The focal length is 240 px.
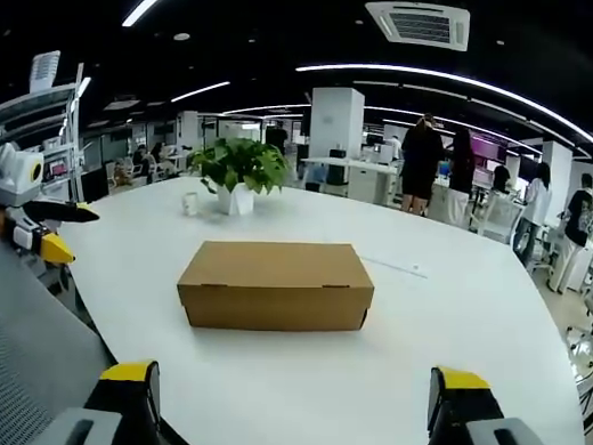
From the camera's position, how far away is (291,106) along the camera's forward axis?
5806 millimetres

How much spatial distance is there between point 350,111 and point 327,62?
68.22 inches

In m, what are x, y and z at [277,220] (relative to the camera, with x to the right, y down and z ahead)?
(-0.068, -0.006, 0.880)

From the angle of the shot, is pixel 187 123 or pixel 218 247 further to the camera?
pixel 187 123

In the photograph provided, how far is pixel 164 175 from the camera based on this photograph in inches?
197.35

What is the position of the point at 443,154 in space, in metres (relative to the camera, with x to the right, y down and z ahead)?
(1.739, -0.870, 2.438)

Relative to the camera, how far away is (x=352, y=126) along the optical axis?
5.46 metres

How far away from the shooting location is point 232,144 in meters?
0.76

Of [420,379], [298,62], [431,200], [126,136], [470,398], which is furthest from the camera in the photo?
[126,136]

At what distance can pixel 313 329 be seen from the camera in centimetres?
36.2

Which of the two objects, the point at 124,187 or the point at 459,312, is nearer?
the point at 459,312

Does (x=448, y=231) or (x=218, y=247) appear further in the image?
(x=448, y=231)

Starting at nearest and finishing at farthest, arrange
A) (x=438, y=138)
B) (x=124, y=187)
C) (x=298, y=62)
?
(x=438, y=138) < (x=298, y=62) < (x=124, y=187)

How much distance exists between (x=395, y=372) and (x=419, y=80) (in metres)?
5.68

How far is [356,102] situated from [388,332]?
6107 millimetres

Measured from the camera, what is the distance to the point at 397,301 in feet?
1.47

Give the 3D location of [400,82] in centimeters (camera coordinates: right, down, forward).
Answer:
(229.4, -321.2, 439.6)

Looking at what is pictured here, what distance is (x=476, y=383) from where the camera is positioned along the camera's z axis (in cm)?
6.2

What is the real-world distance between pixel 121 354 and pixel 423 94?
670.1 centimetres

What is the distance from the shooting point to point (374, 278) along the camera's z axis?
53.0 cm

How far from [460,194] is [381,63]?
8.447ft

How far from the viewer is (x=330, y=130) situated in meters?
5.58

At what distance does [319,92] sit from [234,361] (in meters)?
6.17
